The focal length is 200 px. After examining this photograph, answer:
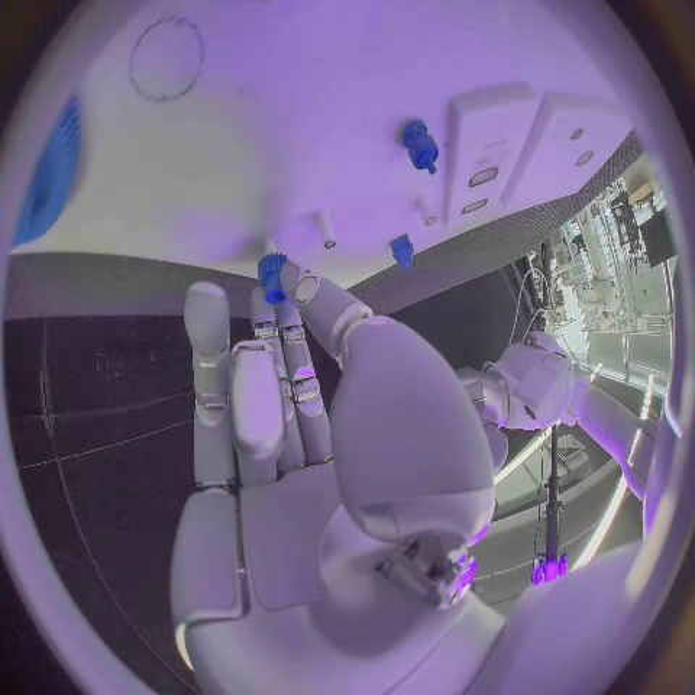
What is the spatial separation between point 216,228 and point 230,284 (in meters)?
0.086

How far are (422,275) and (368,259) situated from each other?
18.9 cm

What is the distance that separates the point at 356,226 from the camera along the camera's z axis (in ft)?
0.467

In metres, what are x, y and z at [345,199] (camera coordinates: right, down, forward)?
(0.003, -0.073, 0.109)

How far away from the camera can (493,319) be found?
23.96 inches

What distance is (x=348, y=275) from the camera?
0.246 m

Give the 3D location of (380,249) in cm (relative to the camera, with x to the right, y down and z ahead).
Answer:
(4.2, -8.2, 19.6)

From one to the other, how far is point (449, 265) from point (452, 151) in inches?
11.68

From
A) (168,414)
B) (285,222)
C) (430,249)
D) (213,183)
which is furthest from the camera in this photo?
(168,414)

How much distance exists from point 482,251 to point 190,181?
41.7cm

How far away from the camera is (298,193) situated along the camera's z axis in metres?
0.093

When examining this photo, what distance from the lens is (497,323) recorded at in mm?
608

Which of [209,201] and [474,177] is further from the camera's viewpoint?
[474,177]

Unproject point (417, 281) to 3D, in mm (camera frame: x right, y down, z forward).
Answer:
(161, -107, 382)

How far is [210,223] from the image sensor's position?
8.6 cm

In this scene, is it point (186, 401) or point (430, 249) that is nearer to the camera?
point (430, 249)

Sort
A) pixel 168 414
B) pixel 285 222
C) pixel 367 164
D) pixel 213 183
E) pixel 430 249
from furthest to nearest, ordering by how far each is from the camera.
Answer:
1. pixel 168 414
2. pixel 430 249
3. pixel 285 222
4. pixel 367 164
5. pixel 213 183

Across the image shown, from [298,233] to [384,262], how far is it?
13.8 cm

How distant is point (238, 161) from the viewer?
6.2cm

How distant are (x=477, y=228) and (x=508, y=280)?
1.818 feet

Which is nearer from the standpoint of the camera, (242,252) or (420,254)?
(242,252)

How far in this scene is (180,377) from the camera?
52.9 centimetres

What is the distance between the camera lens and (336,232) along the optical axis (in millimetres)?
142
